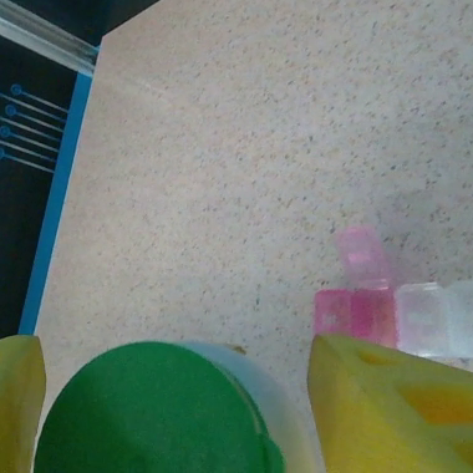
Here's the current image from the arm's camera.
Compute the lateral displacement of the cap at pixel 142,423 from the center of the fingertips. Tell me briefly.
=> For the cap at pixel 142,423: 5 mm to the left.
How far does the cap at pixel 142,423 lie from the point of view of this shot? Tell me briefly.
=> Somewhere near 77 mm.
